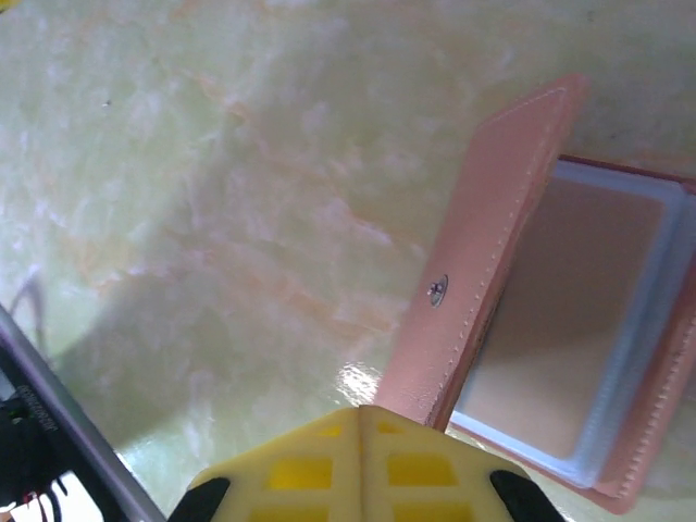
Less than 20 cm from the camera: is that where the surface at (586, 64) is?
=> Yes.
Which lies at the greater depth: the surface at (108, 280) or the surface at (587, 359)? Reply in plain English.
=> Looks like the surface at (108, 280).
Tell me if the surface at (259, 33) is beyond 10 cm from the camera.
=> Yes.
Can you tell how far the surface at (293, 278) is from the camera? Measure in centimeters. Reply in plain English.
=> Its depth is about 19.6 cm.
